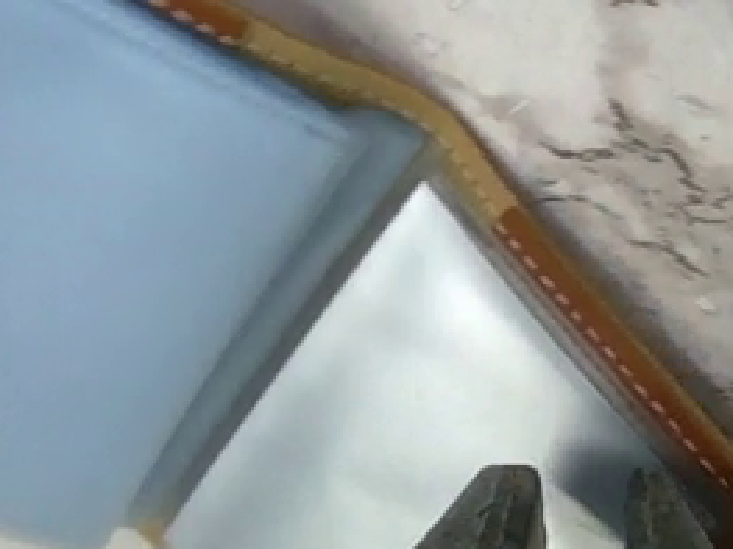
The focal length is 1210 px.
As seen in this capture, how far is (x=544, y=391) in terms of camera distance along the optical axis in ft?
0.515

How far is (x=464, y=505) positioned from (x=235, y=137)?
0.055 meters

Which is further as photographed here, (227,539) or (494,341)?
(227,539)

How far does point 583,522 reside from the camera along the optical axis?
158 mm

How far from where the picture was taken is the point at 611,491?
15.4 cm

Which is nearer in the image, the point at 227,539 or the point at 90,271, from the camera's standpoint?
the point at 90,271

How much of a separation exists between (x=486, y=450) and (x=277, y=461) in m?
0.038

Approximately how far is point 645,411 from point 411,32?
0.189ft

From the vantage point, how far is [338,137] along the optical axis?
0.155 meters

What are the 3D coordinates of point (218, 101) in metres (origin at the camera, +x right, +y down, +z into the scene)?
(-0.017, -0.020, 0.152)

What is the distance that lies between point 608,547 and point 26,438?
0.085 meters

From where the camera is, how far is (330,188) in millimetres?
162

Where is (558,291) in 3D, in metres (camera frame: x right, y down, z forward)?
(0.025, 0.002, 0.153)

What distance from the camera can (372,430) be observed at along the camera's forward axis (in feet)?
0.579

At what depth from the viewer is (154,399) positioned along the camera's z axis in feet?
0.588

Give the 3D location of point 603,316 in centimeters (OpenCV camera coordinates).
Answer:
(3.0, 0.5, 15.0)

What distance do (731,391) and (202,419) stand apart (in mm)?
81

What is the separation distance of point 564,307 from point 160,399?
0.061 meters

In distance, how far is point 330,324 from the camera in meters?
0.175

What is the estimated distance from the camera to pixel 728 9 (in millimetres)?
134
